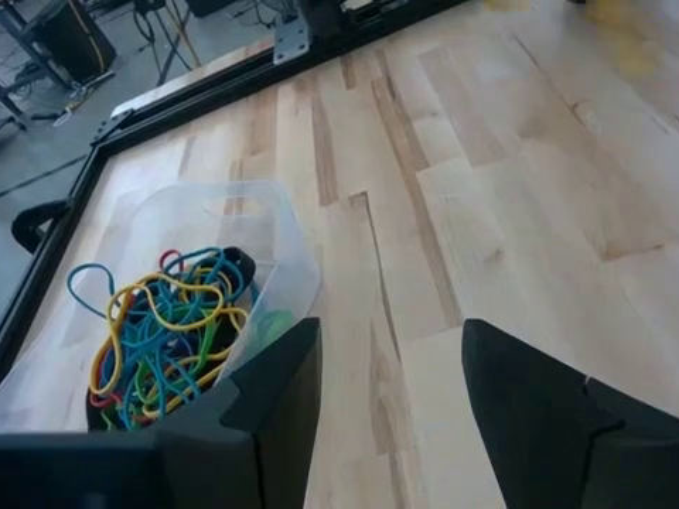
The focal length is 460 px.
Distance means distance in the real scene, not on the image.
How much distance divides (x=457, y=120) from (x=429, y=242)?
0.14 metres

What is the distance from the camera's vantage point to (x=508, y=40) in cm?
45.9

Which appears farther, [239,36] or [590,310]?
[239,36]

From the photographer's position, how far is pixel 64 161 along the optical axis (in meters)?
3.10

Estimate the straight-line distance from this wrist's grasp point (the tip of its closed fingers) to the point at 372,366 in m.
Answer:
0.18

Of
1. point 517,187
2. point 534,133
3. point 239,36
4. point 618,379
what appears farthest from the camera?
point 239,36

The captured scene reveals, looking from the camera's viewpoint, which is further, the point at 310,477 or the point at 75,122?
the point at 75,122

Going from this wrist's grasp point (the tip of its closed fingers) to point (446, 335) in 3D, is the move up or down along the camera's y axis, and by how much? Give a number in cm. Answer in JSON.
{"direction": "down", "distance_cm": 2.9}

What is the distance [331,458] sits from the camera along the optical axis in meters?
0.26

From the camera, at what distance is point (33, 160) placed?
10.869ft

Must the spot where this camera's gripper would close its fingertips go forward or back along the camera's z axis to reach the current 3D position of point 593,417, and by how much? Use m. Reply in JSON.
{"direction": "back", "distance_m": 0.049}

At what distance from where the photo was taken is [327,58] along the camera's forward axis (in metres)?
0.59

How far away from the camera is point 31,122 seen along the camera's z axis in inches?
151.17

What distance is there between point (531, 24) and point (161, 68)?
3.58 m

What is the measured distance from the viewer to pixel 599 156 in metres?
0.32

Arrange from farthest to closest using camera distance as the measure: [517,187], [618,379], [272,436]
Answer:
1. [517,187]
2. [618,379]
3. [272,436]

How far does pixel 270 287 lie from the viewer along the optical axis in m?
0.36

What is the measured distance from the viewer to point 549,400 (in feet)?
0.22

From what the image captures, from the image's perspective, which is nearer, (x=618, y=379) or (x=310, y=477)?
(x=618, y=379)

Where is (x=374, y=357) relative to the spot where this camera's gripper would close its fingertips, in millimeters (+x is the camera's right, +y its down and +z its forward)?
(9, 44, 177)

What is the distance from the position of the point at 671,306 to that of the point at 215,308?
10.27 inches

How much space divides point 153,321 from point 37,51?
14.285 feet

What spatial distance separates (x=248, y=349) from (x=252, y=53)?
1.742ft

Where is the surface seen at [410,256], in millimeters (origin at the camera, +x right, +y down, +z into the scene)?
(51, 2, 327)

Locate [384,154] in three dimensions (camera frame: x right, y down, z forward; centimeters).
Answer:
(4.1, -9.0, 41.6)

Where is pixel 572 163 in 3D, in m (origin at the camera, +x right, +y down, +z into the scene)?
(0.167, -0.065, 0.323)

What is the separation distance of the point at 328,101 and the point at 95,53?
407.1cm
